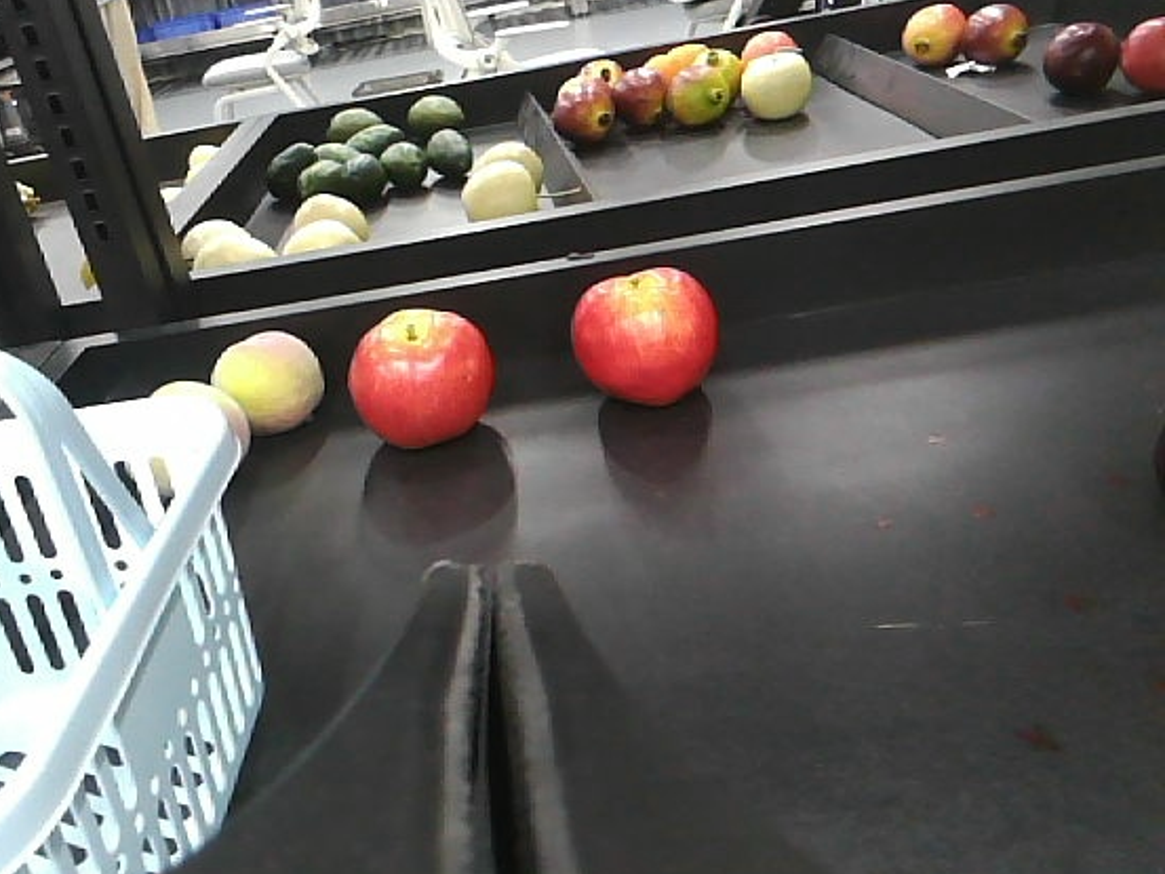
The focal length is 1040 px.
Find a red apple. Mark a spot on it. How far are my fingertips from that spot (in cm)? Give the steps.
Where the fingertips would meet: at (486, 642), depth ≈ 12.0 cm
Red apple: at (422, 369), depth ≈ 67.3 cm
Forward = object depth - fingertip depth = 67.3 - 12.0 = 55.3 cm
Right of the fingertips ≈ -4.1 cm
Down from the fingertips ≈ -3.9 cm
Total distance = sqrt(forward^2 + right^2 + down^2) = sqrt(55.3^2 + (-4.1)^2 + (-3.9)^2) = 55.6 cm
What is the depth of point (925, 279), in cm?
78.7
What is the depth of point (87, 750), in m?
0.295
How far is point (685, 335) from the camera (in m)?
0.671
